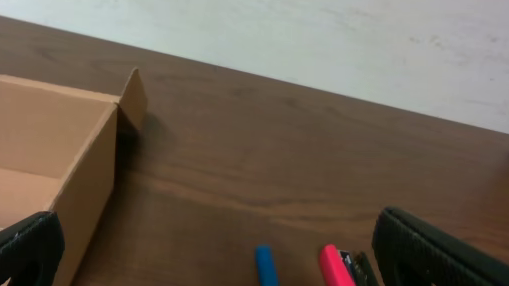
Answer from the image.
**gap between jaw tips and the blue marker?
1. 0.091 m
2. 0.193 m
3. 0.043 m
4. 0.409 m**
2

